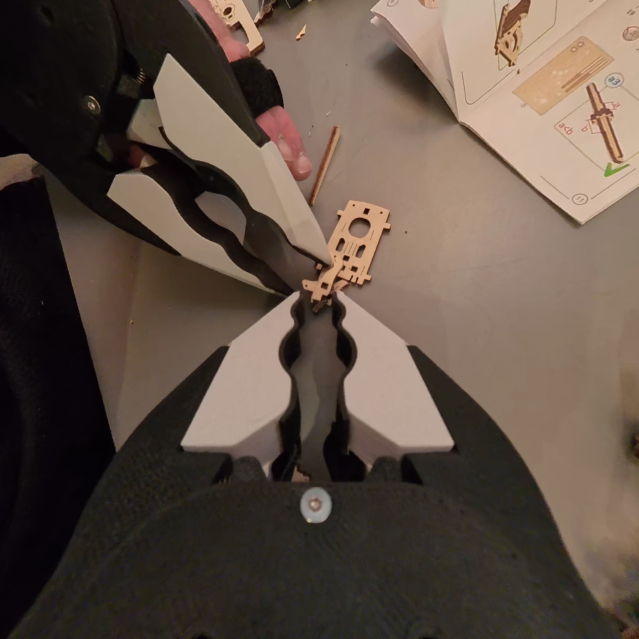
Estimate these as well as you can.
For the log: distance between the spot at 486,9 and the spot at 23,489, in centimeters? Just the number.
36.4
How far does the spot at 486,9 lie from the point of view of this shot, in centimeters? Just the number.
13.0
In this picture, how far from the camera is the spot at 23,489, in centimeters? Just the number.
16.3
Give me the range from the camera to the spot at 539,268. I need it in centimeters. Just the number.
13.7
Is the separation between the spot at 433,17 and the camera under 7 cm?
No.
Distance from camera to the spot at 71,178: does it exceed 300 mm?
No.
